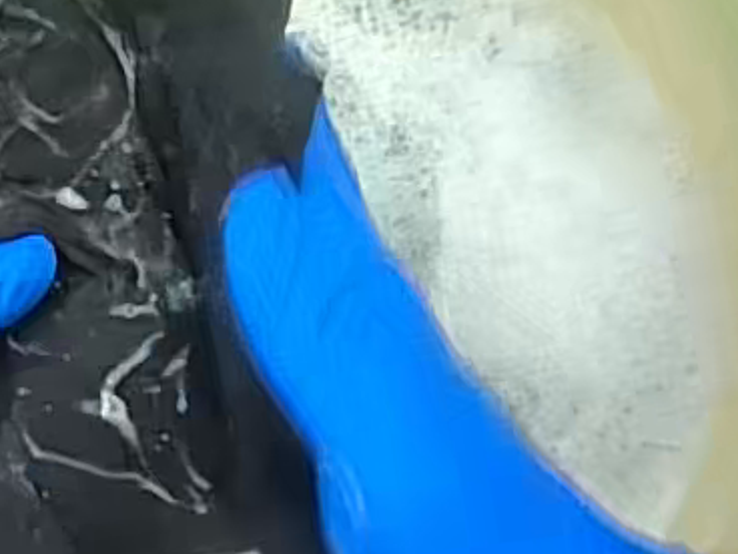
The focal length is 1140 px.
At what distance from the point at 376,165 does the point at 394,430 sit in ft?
0.853

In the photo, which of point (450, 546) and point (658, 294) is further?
point (658, 294)

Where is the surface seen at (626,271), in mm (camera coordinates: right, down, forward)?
(105, -3, 480)

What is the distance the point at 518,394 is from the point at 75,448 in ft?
0.843

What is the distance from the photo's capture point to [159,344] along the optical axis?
266mm

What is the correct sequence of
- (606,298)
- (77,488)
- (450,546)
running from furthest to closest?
1. (606,298)
2. (77,488)
3. (450,546)

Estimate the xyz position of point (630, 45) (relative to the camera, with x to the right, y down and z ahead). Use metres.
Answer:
(0.111, -0.099, 0.490)

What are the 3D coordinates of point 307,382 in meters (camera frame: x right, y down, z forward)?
(-0.013, 0.022, 0.238)

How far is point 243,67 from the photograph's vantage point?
27.1cm

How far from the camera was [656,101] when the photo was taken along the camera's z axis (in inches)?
19.29

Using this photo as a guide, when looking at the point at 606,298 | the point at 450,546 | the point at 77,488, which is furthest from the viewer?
the point at 606,298

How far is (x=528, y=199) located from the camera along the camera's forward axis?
488 mm

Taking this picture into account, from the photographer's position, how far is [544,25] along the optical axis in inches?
19.52

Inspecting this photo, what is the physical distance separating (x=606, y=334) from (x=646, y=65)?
0.115 metres

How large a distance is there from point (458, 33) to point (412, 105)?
0.038 meters

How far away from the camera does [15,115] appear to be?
0.262m

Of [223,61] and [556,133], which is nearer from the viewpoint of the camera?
[223,61]

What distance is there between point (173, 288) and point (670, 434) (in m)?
0.280

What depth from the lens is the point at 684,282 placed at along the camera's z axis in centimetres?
48.2

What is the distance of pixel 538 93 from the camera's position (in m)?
0.494

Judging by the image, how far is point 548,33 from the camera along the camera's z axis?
0.496 meters

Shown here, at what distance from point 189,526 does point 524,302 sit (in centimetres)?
23.3

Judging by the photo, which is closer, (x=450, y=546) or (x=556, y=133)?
(x=450, y=546)
